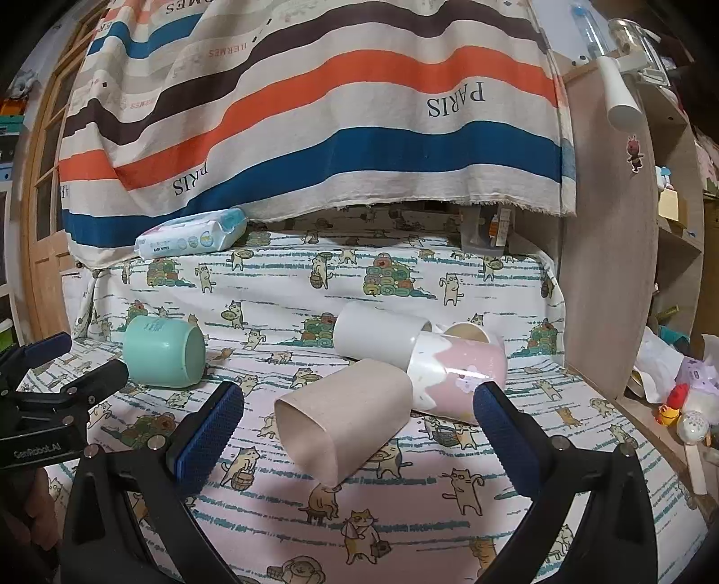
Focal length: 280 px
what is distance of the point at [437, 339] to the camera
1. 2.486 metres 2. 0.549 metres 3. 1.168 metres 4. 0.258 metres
4.
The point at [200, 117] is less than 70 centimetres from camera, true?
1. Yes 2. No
1.
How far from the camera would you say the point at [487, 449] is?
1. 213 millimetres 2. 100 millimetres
1.
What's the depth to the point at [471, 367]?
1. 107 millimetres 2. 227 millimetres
2.
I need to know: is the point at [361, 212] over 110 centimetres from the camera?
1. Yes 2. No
2.
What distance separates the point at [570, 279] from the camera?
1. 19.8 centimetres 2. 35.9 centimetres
2.
